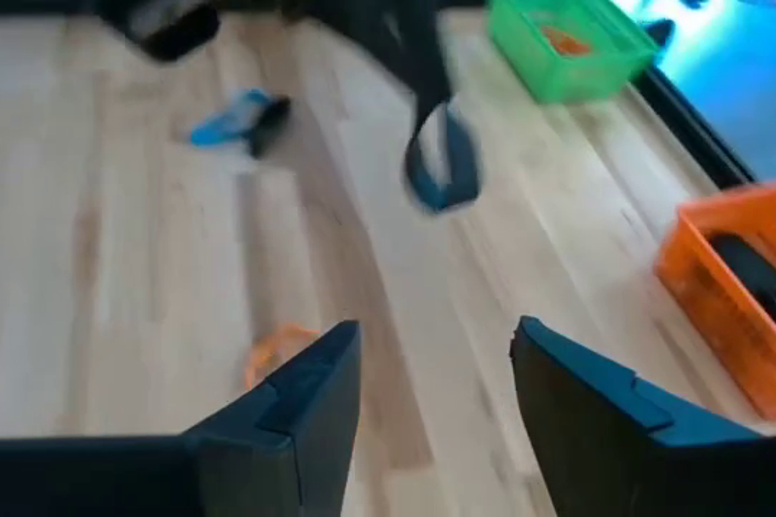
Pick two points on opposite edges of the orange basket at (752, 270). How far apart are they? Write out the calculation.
Real span ≈ 14.8 cm
Opposite edges: (752, 187), (752, 402)
Span in the image = 402 - 187 = 215 px
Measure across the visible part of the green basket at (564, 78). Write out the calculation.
Real span ≈ 14.0 cm
Opposite edges: (502, 51), (656, 51)
Span in the image = 656 - 502 = 154 px
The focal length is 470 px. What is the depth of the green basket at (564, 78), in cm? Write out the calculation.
Depth = focal length * real span / span in the image = 470 * 14.0 / 154 = 42.7 cm
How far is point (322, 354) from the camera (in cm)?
8.3
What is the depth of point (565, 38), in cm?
48.6
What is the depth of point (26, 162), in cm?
32.8
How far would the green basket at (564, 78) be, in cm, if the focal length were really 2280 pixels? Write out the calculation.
Depth = focal length * real span / span in the image = 2280 * 14.0 / 154 = 207.3 cm
